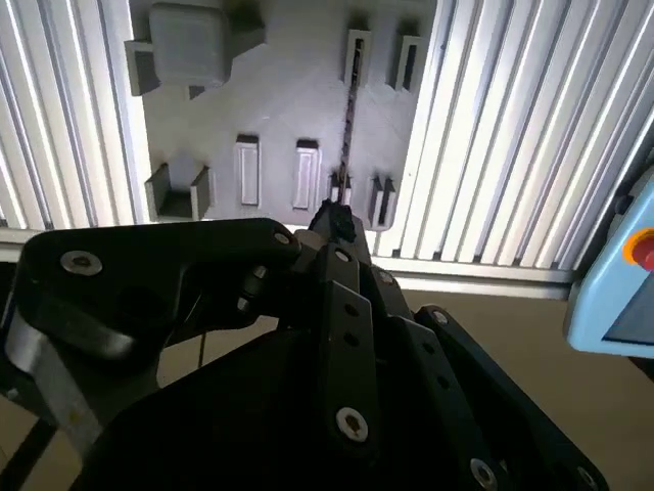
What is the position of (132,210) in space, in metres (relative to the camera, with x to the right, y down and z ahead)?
(-0.171, -0.030, 0.355)

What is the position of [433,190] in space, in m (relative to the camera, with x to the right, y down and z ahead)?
(0.094, -0.047, 0.352)

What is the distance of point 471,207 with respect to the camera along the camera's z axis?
36.2 centimetres

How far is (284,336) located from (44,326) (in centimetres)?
4.3

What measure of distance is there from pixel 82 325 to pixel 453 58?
12.09 inches

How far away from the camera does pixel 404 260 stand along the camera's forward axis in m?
0.39

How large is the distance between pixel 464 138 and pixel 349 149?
9.5 centimetres

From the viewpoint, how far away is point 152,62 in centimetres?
28.0

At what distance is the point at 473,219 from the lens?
1.198 ft

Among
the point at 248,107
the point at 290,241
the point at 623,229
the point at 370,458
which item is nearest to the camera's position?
the point at 370,458

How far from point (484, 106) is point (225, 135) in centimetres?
20.4

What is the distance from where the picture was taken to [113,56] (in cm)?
29.1

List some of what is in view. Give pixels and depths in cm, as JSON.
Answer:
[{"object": "tray", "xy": [277, 92], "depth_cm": 29.9}]

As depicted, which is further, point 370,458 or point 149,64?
point 149,64

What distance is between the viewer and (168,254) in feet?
0.27

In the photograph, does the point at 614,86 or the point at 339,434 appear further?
the point at 614,86

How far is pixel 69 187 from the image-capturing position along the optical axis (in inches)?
13.51

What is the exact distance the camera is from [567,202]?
0.36 m
